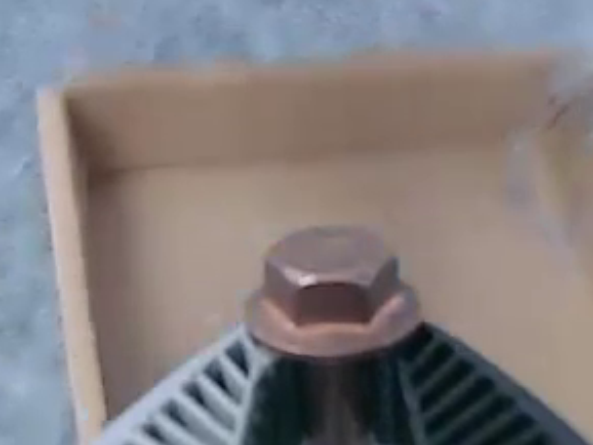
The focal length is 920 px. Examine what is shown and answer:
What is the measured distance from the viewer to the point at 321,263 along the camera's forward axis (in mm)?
114

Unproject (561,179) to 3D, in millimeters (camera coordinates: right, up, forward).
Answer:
(78, 13, 266)

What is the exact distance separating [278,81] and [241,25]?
0.142 ft

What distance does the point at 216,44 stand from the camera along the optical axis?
0.873 ft

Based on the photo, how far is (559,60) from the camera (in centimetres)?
25.4

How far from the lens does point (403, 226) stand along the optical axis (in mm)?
254

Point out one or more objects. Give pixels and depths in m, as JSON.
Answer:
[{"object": "box", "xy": [317, 105], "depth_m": 0.245}, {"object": "bolt", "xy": [331, 296], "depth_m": 0.112}]

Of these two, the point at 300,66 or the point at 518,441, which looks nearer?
the point at 518,441

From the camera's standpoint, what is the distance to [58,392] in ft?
0.711

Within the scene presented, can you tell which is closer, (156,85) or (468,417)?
(468,417)

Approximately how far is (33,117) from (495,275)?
12.7 centimetres

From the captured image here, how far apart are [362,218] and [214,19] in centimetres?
7.2

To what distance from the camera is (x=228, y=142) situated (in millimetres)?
249

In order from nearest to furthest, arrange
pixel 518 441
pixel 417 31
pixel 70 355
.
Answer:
pixel 518 441, pixel 70 355, pixel 417 31

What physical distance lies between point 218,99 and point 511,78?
8.1cm

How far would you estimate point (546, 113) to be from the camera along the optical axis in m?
0.267

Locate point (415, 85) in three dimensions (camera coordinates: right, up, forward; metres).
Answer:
(0.032, 0.037, 0.246)

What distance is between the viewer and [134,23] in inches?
10.41
